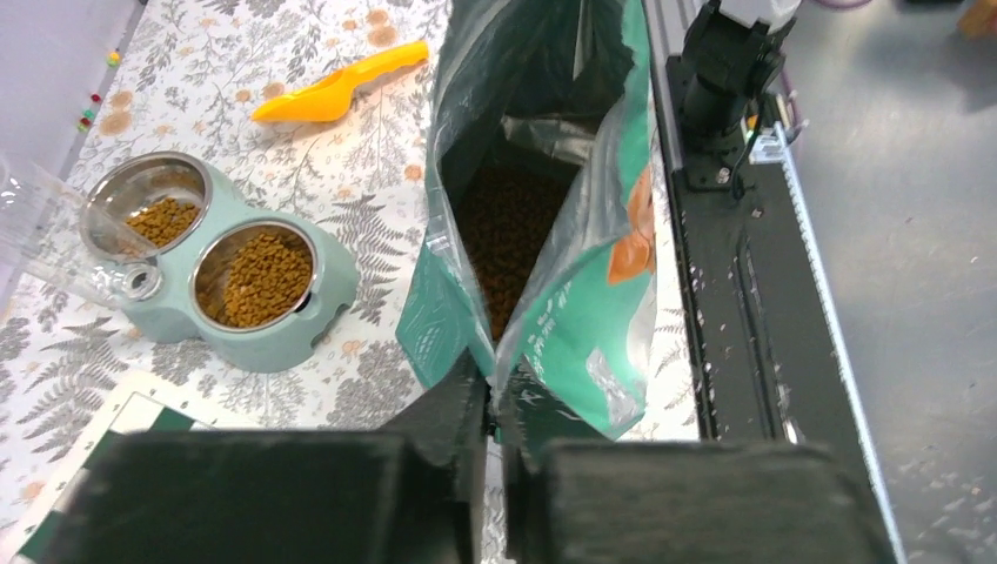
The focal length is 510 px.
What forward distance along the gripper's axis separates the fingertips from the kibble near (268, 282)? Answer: Around 239 millimetres to go.
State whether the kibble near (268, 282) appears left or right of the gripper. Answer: Left, judging by the image.
